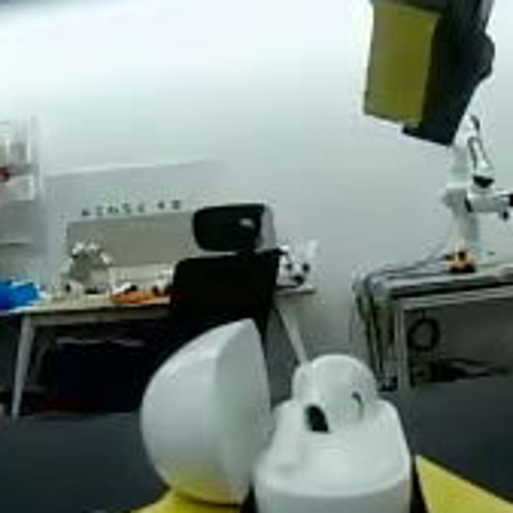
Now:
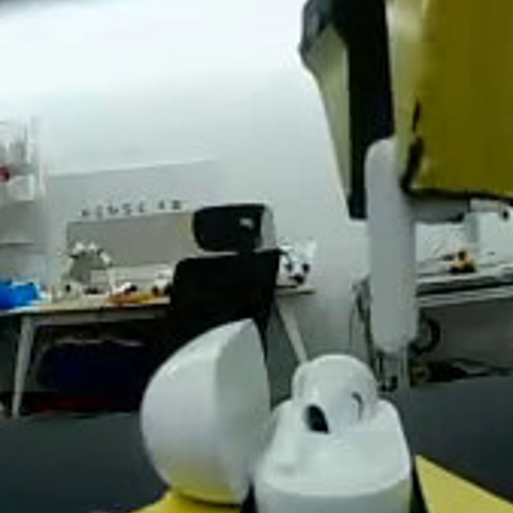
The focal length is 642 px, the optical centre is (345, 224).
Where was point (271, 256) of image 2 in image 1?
[271, 256]
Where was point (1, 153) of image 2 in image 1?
[1, 153]
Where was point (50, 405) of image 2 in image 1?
[50, 405]
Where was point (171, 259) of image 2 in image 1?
[171, 259]
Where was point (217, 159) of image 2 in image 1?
[217, 159]
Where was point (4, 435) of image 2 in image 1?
[5, 435]
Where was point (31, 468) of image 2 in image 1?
[32, 468]
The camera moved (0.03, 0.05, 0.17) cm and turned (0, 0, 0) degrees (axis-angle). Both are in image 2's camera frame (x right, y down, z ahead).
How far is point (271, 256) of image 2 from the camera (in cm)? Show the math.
Match in image 1: (271, 256)
Lens distortion: small
Without the rotation = (271, 256) rotated by (0, 0, 0) degrees = (271, 256)
Parallax in x = 271 - 271 = 0 px, too small to triangulate
Estimated depth ≈ 216.2 cm
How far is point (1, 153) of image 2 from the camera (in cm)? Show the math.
Match in image 1: (1, 153)
Lens distortion: too large to triangulate
Estimated depth ≈ 305.3 cm
